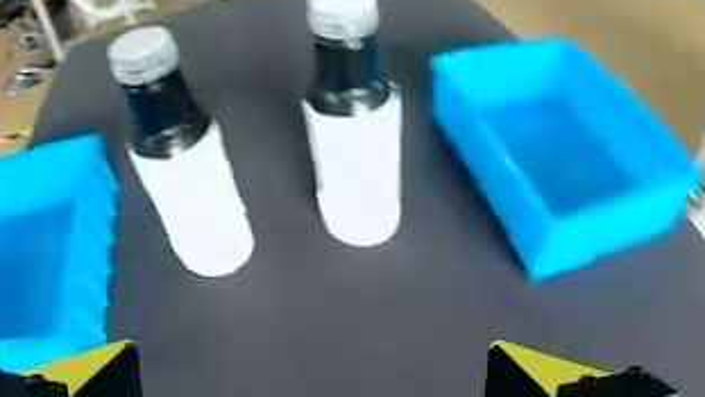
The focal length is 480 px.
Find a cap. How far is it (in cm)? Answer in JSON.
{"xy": [343, 14], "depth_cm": 26.6}
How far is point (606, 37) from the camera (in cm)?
207.1
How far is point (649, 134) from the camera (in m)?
0.37
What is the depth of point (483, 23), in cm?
64.4
